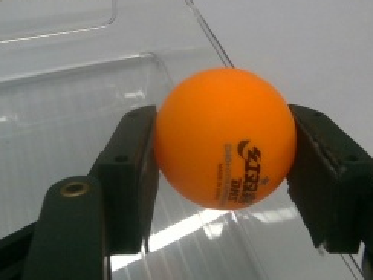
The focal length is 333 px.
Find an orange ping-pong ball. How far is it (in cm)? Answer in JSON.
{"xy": [225, 137], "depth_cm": 7.0}
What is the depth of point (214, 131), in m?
0.071
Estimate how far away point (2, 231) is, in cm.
18.2
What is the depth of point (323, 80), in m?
0.290
